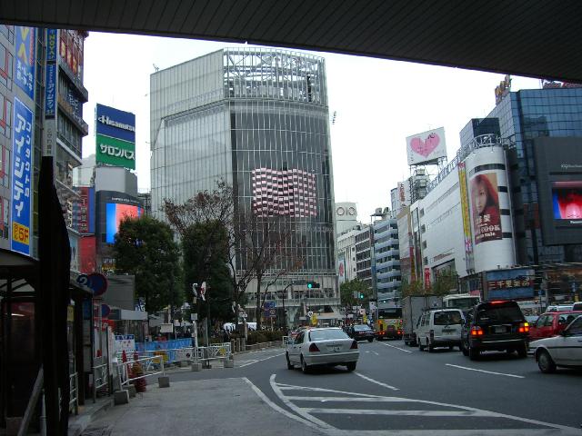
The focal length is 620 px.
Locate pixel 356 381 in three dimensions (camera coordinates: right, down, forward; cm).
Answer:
(187, 464, 1758)

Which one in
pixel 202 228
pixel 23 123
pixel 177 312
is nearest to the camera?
pixel 23 123

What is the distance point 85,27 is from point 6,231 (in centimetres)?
2858

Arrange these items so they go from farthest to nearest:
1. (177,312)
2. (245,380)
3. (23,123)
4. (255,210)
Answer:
(177,312) → (255,210) → (23,123) → (245,380)

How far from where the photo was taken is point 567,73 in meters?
10.6

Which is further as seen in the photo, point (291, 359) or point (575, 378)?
point (291, 359)

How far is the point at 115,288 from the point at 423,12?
1303 inches

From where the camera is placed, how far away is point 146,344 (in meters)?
30.8

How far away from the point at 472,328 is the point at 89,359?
1363cm

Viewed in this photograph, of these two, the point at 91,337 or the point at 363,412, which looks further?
the point at 91,337

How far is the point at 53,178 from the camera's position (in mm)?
5297

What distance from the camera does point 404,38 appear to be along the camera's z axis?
8.85 metres

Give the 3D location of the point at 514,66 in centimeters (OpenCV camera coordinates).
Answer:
(369, -250, 1021)

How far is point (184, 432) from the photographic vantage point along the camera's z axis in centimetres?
1016

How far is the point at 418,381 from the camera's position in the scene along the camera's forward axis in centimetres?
1622

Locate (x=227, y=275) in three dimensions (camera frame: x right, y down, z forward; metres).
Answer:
(-6.79, 6.20, 66.44)

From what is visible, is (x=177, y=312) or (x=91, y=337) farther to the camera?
(x=177, y=312)

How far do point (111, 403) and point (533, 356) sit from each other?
1580 cm

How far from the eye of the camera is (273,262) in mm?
56312

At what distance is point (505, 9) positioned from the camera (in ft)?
26.8

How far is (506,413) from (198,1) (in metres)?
7.89

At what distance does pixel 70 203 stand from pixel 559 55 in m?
48.6

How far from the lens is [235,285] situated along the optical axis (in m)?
49.2
